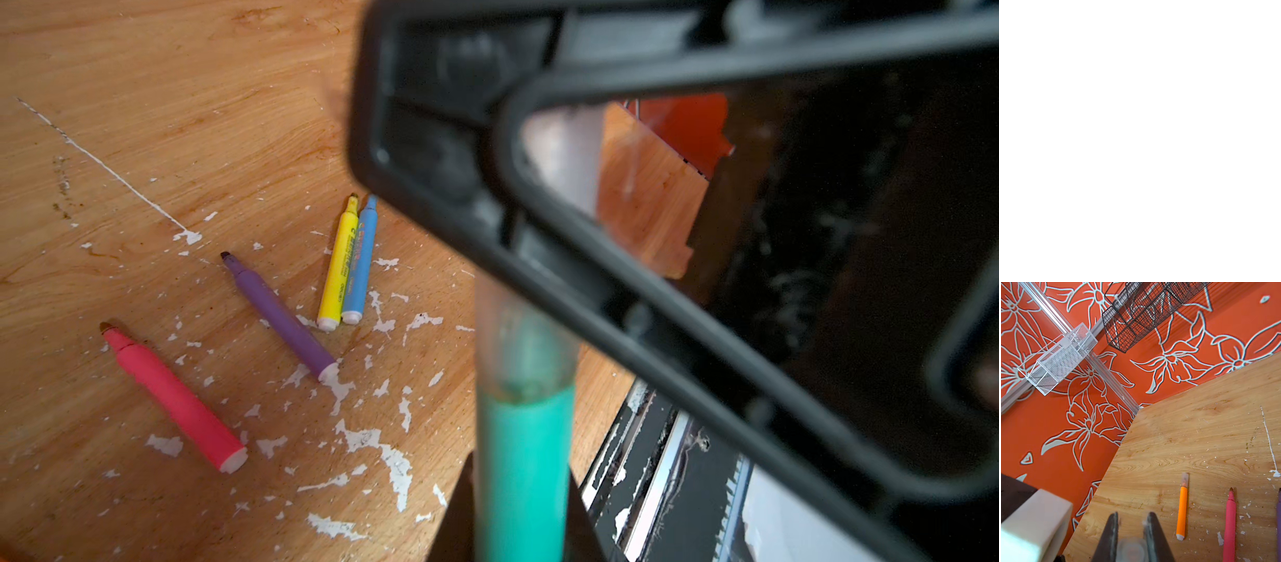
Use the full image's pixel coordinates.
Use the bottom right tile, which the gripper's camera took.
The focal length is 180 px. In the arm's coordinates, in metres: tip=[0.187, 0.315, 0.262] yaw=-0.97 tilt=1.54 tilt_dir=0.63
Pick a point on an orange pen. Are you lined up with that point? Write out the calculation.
Orange pen: at (1182, 508)
Going straight down, the gripper lands at: (1130, 522)
Offset right in the picture ≈ -0.079 m, after correcting for the viewing angle (in raw pixels, the point is right of the landing spot)
Offset up in the picture ≈ 0.182 m
Picture right, in the arm's axes = (cos(yaw), sin(yaw)) = (cos(-0.97), sin(-0.97)) = (0.565, -0.825)
Picture up, in the arm's axes = (-sin(yaw), cos(yaw)) = (0.825, 0.565)
Move = offset right × picture right + offset up × picture up = -0.079 × (0.565, -0.825) + 0.182 × (0.825, 0.565) = (0.106, 0.168) m
Goal = tip + move = (0.187, 0.315) + (0.106, 0.168) = (0.293, 0.483) m
Distance to move = √(0.106² + 0.168²) = 0.199 m
Lined up (within 0.02 m)? 0.199 ≥ 0.02, so no
